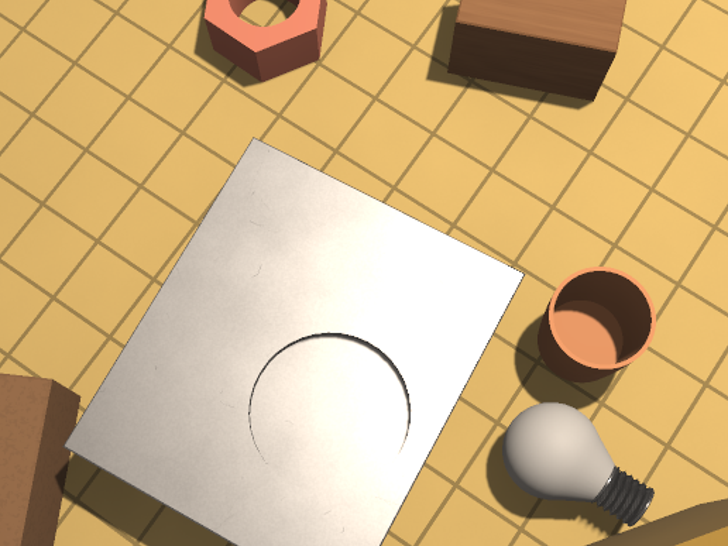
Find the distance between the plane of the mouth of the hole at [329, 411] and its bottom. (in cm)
0.3
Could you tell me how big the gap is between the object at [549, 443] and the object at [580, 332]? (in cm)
1.0
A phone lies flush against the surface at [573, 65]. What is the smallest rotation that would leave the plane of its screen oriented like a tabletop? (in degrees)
90
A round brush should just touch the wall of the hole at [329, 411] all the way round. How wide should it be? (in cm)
4.7
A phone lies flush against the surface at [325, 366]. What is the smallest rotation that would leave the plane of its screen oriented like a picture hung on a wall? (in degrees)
90
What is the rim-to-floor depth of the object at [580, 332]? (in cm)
2.6
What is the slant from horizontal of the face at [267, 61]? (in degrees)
90
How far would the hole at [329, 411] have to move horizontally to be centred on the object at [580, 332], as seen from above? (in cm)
8.6
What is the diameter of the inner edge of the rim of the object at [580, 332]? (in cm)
2.9
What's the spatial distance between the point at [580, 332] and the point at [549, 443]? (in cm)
5.0
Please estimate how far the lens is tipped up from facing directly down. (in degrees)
18
